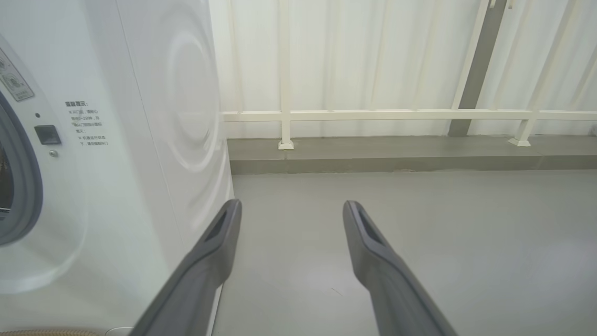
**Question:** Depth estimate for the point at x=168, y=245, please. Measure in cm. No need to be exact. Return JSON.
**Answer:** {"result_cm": 33}

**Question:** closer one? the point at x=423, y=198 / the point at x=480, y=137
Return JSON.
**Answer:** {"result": "point at x=423, y=198"}

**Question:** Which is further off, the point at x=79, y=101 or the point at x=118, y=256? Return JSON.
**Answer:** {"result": "point at x=118, y=256"}

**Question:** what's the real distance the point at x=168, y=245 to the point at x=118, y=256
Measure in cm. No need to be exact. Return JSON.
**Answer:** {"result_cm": 6}

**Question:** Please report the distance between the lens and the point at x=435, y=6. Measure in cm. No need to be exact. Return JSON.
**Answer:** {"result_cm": 102}

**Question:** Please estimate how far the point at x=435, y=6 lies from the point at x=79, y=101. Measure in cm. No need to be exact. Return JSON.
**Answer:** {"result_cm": 120}

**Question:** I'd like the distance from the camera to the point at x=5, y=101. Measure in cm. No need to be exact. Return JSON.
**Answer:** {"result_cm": 25}

